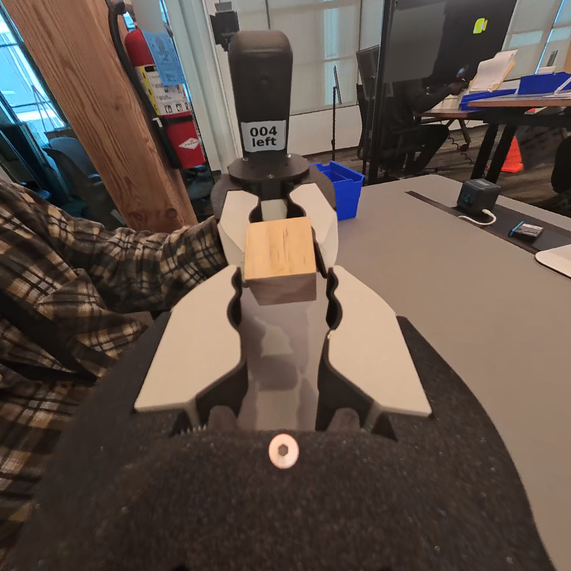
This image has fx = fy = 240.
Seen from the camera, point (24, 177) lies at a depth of 3.17 m.
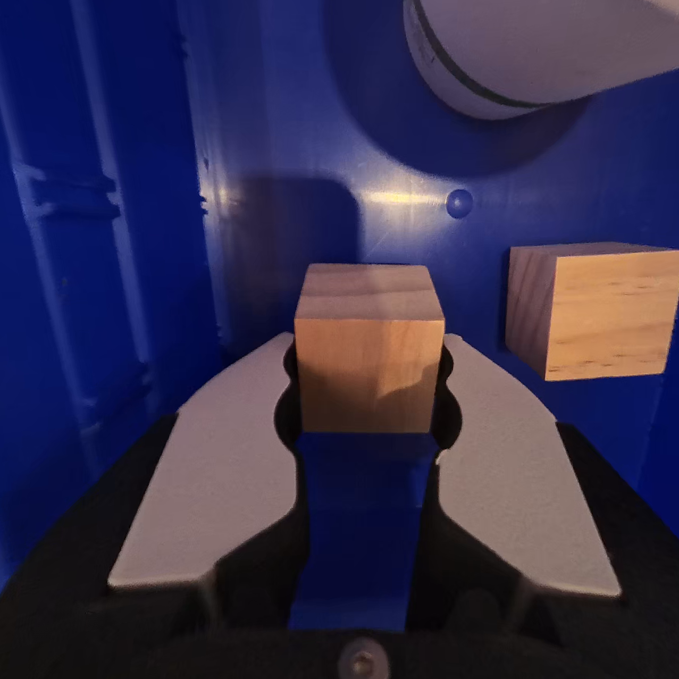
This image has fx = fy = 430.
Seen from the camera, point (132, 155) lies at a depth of 0.12 m.
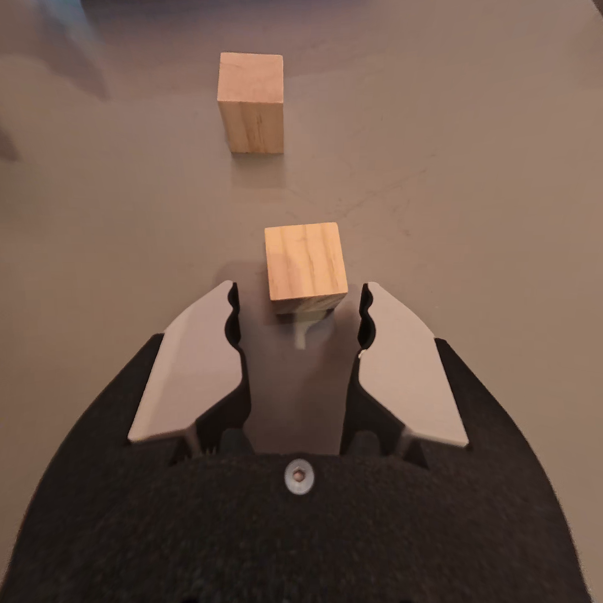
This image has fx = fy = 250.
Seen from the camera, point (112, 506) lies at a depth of 0.05 m.
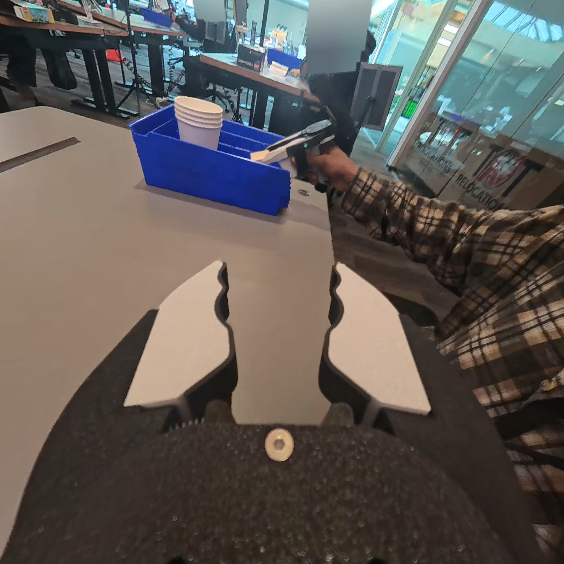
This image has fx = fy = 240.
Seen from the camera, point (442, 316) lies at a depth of 1.60 m.
